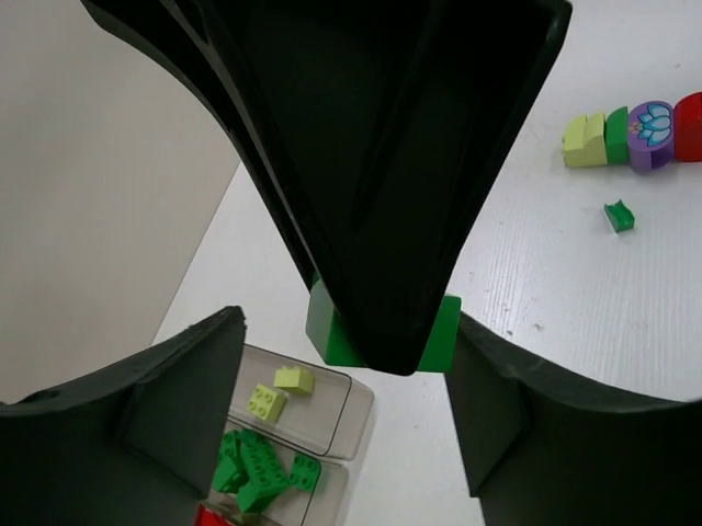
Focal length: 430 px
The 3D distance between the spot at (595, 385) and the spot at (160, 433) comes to 87 mm.
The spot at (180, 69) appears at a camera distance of 94 mm.
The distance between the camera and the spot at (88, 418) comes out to 66 mm.
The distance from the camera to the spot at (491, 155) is 83 mm.
